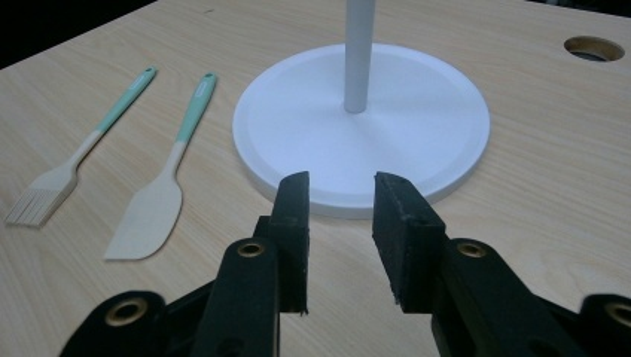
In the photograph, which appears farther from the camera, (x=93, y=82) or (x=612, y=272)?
(x=93, y=82)

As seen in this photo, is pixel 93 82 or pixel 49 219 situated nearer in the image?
pixel 49 219

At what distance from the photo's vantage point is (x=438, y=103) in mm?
269

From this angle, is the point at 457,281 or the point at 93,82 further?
the point at 93,82

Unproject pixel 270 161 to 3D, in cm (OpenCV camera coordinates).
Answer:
(-3.3, -1.2, 24.1)

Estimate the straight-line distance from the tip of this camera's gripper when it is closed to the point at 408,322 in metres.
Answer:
0.10

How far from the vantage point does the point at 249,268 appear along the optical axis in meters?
0.07

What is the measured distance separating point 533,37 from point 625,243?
0.814 feet

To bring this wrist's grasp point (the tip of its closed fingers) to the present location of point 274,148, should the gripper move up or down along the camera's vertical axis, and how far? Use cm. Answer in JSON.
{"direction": "up", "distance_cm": 3.0}

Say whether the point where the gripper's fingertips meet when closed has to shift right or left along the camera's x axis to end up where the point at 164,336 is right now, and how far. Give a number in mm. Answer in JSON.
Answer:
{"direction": "left", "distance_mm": 37}

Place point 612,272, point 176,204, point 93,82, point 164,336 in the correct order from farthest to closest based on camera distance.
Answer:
point 93,82, point 176,204, point 612,272, point 164,336

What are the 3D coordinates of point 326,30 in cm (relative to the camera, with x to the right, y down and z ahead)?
(1.4, -17.8, 38.8)

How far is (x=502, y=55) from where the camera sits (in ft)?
1.06

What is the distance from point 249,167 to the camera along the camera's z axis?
0.24 m

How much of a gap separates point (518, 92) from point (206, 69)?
1.021ft

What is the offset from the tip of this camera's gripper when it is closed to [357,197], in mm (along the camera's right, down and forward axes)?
(20, 6, 101)

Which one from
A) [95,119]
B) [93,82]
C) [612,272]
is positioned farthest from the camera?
[93,82]

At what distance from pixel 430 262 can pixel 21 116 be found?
0.42 m

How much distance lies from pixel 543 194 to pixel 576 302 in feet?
0.24

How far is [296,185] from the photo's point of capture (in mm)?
101

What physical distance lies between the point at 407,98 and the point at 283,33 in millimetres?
198

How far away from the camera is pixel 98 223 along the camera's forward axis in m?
0.23

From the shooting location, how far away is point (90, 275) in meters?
0.20

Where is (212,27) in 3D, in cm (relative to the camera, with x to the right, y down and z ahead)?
(-13.4, -19.6, 41.9)

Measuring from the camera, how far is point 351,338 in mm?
169

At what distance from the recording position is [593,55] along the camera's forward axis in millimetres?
326

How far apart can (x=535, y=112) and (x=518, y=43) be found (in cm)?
11.5
